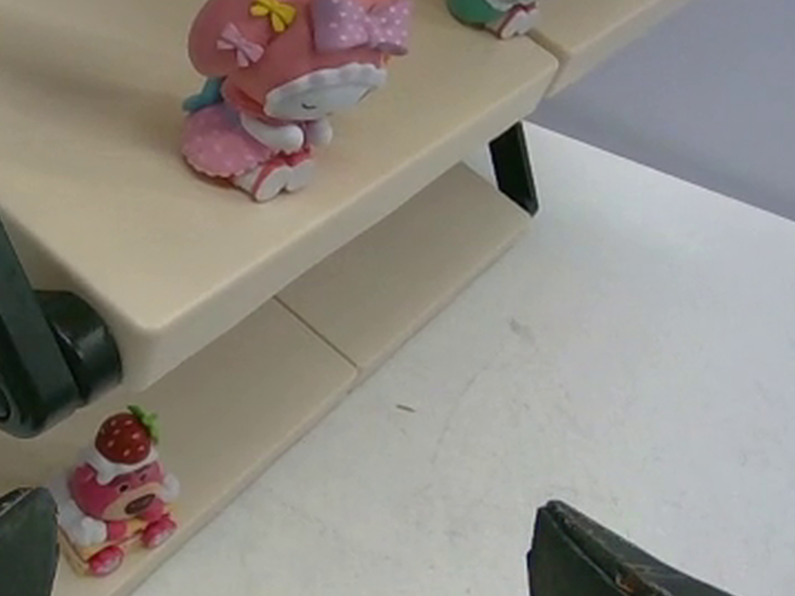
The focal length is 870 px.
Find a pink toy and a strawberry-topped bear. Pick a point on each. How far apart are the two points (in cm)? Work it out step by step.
Pink toy: at (295, 40), depth: about 18.8 cm
Strawberry-topped bear: at (114, 495), depth: about 34.2 cm
Gap in the image plane: about 13.5 cm
Depth gap = 34.2 - 18.8 = 15.4 cm
Straight-line distance = sqrt(gap in the image plane^2 + depth gap^2) = sqrt(13.5^2 + 15.4^2) = 20.5 cm
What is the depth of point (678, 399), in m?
0.622
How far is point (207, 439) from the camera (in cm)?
42.9
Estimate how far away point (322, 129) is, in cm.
21.8
